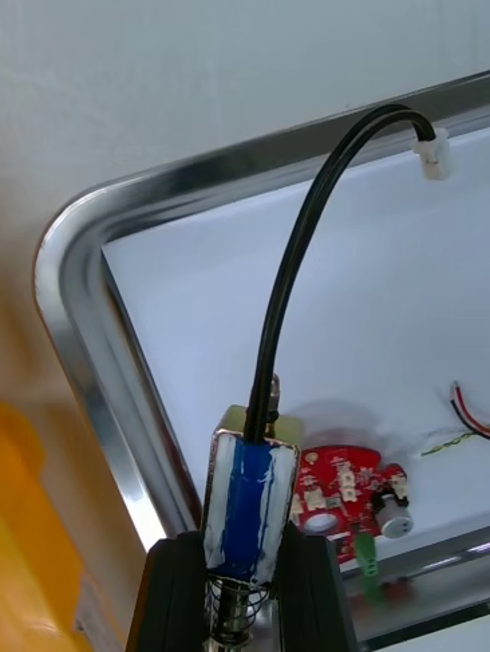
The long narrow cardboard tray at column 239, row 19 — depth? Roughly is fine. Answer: not found
Where in the image can you see the metal tray? Answer: column 71, row 289
